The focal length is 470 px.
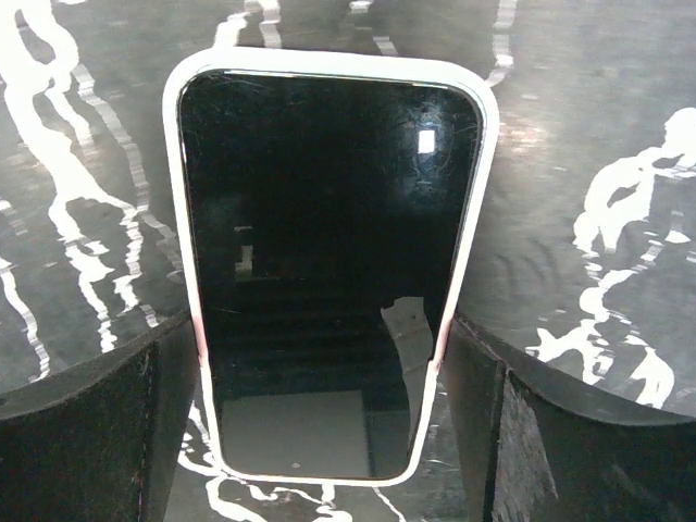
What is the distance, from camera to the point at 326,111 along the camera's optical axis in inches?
4.20

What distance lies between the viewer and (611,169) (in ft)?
0.398

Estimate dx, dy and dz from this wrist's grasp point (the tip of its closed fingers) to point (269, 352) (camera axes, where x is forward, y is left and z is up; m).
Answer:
(-0.007, 0.016, -0.009)

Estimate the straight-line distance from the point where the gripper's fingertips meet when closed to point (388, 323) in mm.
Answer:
23

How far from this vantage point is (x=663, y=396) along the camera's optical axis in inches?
6.51

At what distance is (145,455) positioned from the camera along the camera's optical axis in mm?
101

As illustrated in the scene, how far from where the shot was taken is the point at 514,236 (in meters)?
0.133

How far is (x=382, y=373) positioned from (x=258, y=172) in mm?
73

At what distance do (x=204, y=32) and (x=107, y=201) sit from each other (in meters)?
0.056

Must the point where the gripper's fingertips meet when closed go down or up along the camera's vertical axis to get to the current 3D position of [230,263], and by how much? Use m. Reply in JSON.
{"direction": "up", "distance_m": 0.018}

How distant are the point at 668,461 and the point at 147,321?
14.7cm

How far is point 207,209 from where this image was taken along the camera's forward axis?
11.9 centimetres

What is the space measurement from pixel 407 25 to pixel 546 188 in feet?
0.181

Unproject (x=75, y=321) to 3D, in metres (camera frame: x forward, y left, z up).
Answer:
(0.158, 0.092, -0.020)

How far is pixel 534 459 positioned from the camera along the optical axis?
0.077 m

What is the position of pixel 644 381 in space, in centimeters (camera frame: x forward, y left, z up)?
(16.1, -10.2, -4.2)

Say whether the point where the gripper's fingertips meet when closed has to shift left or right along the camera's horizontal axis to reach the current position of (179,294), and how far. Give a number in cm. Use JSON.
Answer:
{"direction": "left", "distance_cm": 4.5}

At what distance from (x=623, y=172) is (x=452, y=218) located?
4.6cm

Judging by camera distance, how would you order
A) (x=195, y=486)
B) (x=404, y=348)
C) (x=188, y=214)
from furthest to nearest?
(x=195, y=486) → (x=404, y=348) → (x=188, y=214)

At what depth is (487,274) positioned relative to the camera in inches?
5.54

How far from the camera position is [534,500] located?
77mm

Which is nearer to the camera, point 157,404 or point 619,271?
point 157,404

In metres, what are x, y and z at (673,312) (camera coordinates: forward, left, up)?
(0.145, -0.101, -0.016)

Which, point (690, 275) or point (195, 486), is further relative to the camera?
point (195, 486)

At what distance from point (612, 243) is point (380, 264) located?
0.067 metres

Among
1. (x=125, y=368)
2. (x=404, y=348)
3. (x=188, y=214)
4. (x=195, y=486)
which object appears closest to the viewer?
(x=125, y=368)
